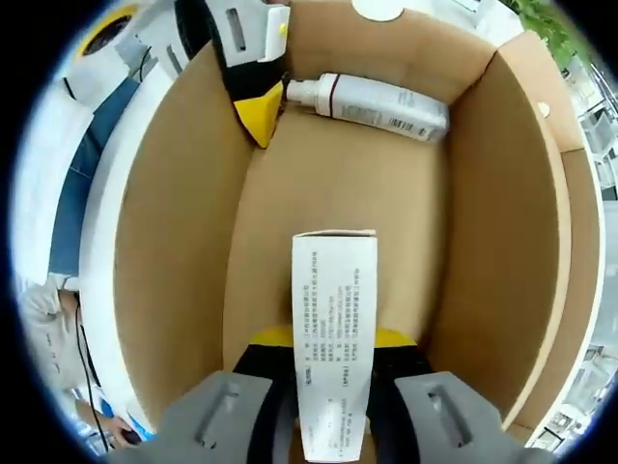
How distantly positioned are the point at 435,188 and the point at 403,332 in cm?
10.3

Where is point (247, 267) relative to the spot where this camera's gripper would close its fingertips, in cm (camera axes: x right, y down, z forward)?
(-6.0, -3.5, 0.0)

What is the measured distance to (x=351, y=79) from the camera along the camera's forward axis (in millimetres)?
107

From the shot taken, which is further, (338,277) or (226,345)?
(226,345)

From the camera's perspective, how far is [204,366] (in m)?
0.101

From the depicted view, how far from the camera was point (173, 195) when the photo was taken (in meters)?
0.071

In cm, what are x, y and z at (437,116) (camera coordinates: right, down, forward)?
(7.9, -8.1, 10.3)

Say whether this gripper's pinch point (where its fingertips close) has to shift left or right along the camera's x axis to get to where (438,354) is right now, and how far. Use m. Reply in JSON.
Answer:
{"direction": "right", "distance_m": 0.062}

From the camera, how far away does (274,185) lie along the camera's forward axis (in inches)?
5.20

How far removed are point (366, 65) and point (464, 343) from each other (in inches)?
6.97

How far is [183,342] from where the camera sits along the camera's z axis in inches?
3.29

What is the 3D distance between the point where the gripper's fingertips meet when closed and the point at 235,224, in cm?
9.5

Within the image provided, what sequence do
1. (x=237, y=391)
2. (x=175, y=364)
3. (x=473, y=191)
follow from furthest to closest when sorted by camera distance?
1. (x=473, y=191)
2. (x=175, y=364)
3. (x=237, y=391)

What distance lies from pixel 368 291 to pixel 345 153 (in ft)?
0.336

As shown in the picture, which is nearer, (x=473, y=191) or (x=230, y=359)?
(x=473, y=191)

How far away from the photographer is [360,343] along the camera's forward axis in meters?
0.061

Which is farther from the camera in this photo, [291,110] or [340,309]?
[291,110]

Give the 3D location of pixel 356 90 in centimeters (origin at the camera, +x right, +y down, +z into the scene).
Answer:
(2.4, -9.6, 10.8)

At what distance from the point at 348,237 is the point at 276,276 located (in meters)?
0.076

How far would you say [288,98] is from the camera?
123mm

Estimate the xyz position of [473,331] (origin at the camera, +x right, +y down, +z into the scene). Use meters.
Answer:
(0.076, 0.047, 0.072)

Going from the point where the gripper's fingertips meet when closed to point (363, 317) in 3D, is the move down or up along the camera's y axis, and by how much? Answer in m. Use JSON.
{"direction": "up", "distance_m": 0.029}

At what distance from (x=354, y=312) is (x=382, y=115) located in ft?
0.394

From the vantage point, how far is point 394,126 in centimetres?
11.9

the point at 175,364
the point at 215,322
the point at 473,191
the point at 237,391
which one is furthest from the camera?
the point at 215,322

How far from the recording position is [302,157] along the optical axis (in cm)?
13.3

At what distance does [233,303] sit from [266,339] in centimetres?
5.7
